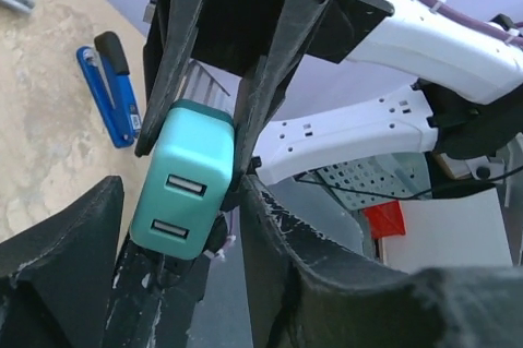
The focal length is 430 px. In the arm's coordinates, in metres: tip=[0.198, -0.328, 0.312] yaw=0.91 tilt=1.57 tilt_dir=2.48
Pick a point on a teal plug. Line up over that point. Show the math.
Teal plug: pixel (190, 174)
Spot straight below the gripper: (180, 184)
Gap right in the picture ≈ -0.009 m (measured in the arm's xy plane; from this camera angle, the point appears right of the landing spot)
Gap up in the picture ≈ -0.007 m (measured in the arm's xy plane; from this camera angle, the point appears above the landing spot)
Picture right, in the arm's axes = (cos(yaw), sin(yaw)) = (cos(0.91), sin(0.91)) = (0.614, 0.790)
Picture up, in the arm's axes = (-sin(yaw), cos(yaw)) = (-0.790, 0.614)
Move = gap right · picture right + gap up · picture up = -0.009 · (0.614, 0.790) + (-0.007) · (-0.790, 0.614) = (0.000, -0.011) m
Goal = tip + move = (0.198, -0.328) + (0.000, -0.011) = (0.198, -0.339) m
Distance to move = √(0.000² + (-0.011)²) = 0.011 m
Lined up to begin with (within 0.02 m)? 0.011 < 0.02, so yes
